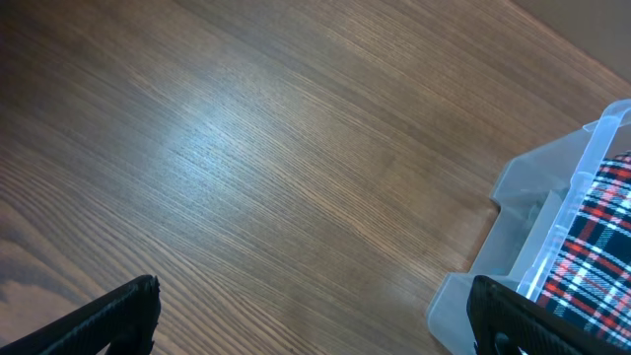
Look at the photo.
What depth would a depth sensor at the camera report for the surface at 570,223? About 24.0cm.
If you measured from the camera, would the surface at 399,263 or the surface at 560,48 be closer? The surface at 399,263.
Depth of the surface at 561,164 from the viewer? About 29.1cm.
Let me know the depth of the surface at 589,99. About 42.1cm.
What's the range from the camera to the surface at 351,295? About 34.7cm.
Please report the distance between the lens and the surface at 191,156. About 34.9cm.
